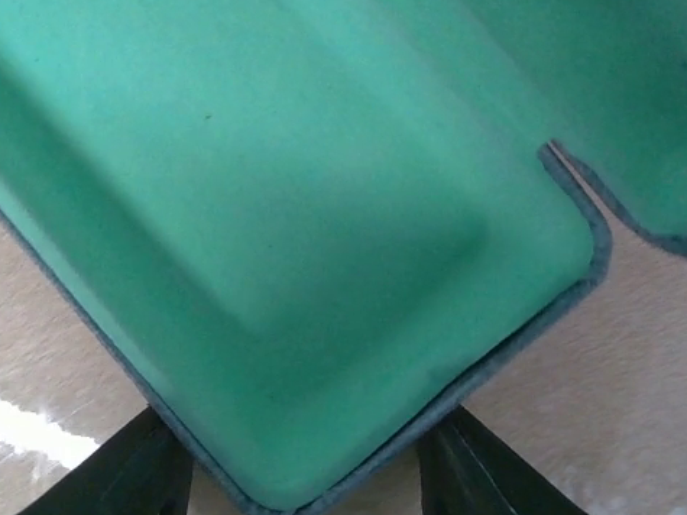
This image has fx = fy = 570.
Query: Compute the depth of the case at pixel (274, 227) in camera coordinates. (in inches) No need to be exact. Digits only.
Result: 4
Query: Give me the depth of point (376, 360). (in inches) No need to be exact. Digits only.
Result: 4
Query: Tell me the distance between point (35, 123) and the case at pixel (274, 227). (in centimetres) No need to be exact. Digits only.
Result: 4
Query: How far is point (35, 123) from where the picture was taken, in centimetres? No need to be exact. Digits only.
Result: 9
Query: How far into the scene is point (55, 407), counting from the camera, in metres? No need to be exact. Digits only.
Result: 0.10
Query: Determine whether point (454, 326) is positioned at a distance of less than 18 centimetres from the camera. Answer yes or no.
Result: yes
